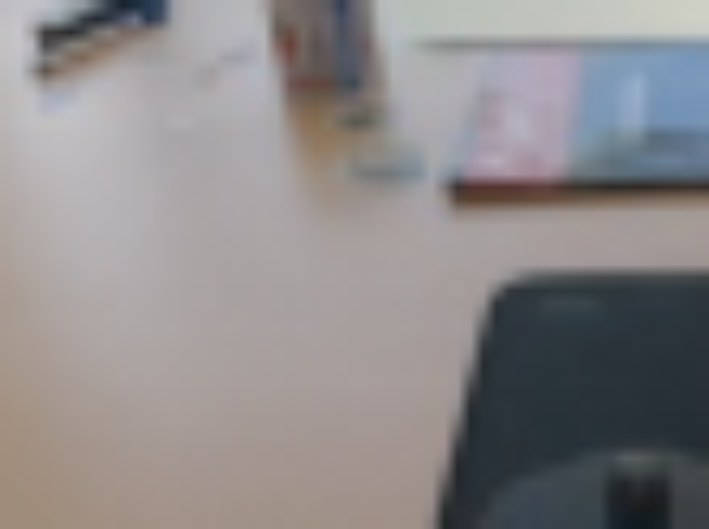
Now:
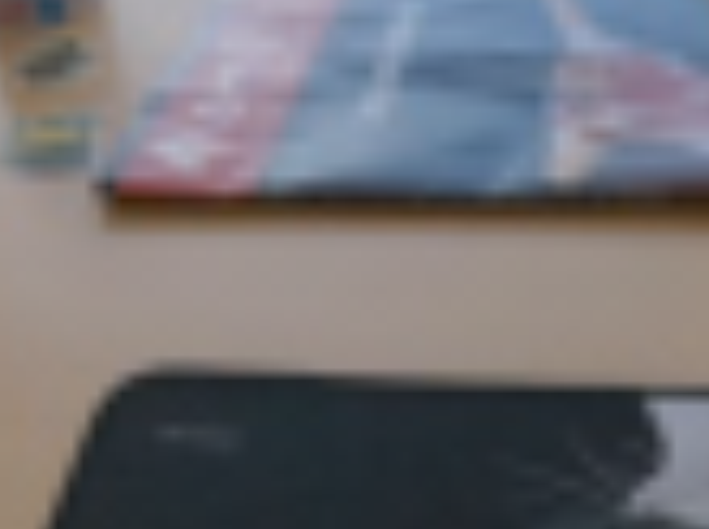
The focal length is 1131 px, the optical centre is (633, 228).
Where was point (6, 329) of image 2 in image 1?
[399, 265]
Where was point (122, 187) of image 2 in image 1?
[464, 182]
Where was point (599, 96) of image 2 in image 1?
out of view
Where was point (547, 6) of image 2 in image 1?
out of view
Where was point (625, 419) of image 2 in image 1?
out of view
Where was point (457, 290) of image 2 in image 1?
out of view
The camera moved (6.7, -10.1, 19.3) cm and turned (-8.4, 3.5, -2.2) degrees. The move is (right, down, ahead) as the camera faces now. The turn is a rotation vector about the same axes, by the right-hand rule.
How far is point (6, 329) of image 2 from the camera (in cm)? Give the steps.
In image 1: (399, 265)
Lens distortion: too large to triangulate
Estimated depth ≈ 34.2 cm
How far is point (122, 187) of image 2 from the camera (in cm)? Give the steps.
In image 1: (464, 182)
Lens distortion: too large to triangulate
Estimated depth ≈ 40.0 cm
